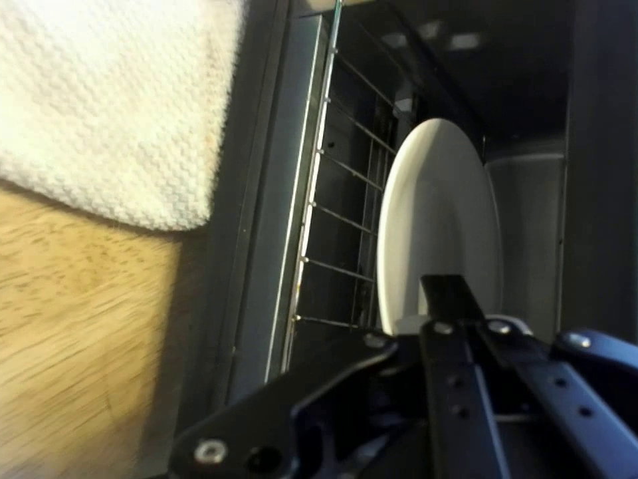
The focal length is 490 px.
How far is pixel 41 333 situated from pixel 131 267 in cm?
4.6

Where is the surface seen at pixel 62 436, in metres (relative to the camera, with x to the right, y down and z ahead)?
(-0.105, 0.081, 0.210)

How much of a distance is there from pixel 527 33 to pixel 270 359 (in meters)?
0.222

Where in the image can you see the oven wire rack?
[316,177]

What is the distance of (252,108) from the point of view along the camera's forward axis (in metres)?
0.261

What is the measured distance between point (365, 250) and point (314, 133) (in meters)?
0.101

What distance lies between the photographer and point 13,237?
19.7 cm

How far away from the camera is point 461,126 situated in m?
0.361

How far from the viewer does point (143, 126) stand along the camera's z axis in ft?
0.725

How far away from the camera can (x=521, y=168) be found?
399mm

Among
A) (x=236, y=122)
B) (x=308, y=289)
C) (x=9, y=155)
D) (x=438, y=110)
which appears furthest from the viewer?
(x=438, y=110)

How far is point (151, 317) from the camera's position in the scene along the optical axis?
9.52 inches

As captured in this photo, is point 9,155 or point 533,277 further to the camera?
point 533,277

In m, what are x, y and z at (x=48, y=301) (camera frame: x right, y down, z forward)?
(-0.109, 0.025, 0.206)

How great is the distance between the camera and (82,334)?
0.216 metres

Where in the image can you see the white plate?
[439, 193]

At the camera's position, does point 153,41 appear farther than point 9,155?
Yes

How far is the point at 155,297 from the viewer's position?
0.798ft
